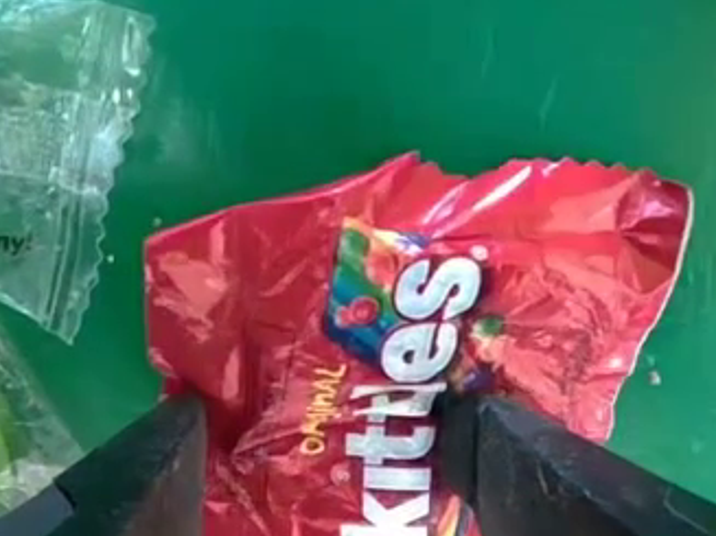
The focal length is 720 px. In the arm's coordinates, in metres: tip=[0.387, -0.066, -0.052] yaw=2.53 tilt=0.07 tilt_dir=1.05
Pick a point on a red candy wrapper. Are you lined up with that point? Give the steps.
Red candy wrapper: pixel (368, 294)
Spot straight below the gripper: (352, 431)
Error right in the picture ≈ 0.001 m
Error up in the picture ≈ 0.023 m
Picture right, in the arm's axes = (cos(yaw), sin(yaw)) = (cos(2.53), sin(2.53)) = (-0.819, 0.574)
Picture up, in the arm's axes = (-sin(yaw), cos(yaw)) = (-0.574, -0.819)
Move = error right * picture right + error up * picture up = 0.001 * (-0.819, 0.574) + 0.023 * (-0.574, -0.819) = (-0.014, -0.018) m
New position = tip + move = (0.387, -0.066) + (-0.014, -0.018) = (0.373, -0.084) m
Length of the move = sqrt((-0.014)^2 + (-0.018)^2) = 0.023 m
Lined up (within 0.02 m)? 0.023 >= 0.02, so no
